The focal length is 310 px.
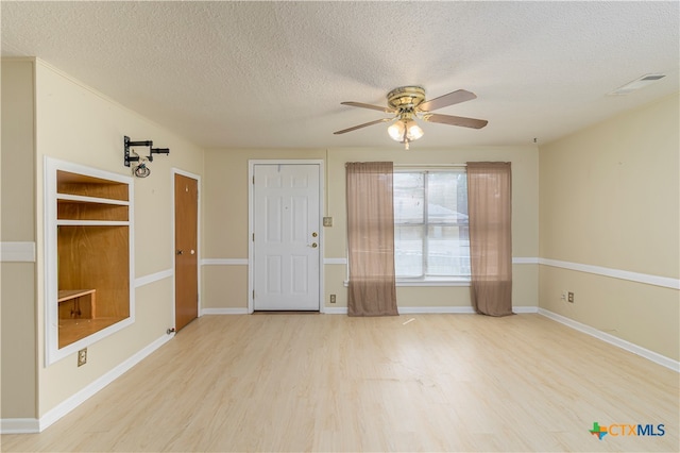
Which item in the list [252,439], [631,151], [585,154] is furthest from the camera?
[585,154]

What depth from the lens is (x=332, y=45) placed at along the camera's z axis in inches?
70.7

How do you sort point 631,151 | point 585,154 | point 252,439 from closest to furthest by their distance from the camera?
point 252,439
point 631,151
point 585,154

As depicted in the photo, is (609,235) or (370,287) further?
(370,287)

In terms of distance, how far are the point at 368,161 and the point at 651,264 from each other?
312 cm

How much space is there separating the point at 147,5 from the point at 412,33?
1.32m

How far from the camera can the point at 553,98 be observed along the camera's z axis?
2604mm

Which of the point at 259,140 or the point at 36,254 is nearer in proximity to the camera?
the point at 36,254

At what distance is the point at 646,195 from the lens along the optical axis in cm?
284

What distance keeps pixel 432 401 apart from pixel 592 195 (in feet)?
9.54

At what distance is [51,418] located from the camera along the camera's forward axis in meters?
2.01

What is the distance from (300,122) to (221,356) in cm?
241

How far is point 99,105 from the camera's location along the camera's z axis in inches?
97.3

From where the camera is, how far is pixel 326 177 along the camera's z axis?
4.36m

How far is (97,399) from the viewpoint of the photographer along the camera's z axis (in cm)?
228

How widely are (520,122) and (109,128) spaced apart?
3.85m

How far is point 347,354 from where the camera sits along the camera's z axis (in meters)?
3.01

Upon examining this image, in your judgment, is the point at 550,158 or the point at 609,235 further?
the point at 550,158

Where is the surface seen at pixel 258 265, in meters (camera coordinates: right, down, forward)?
(-1.14, 0.54, 4.38)

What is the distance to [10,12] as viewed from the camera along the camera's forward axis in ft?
4.96

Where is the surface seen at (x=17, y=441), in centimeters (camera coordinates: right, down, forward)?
(-189, 126, 184)

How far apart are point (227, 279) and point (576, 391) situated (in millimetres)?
3929

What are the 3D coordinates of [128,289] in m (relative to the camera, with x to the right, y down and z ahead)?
(-1.86, 0.56, 2.75)
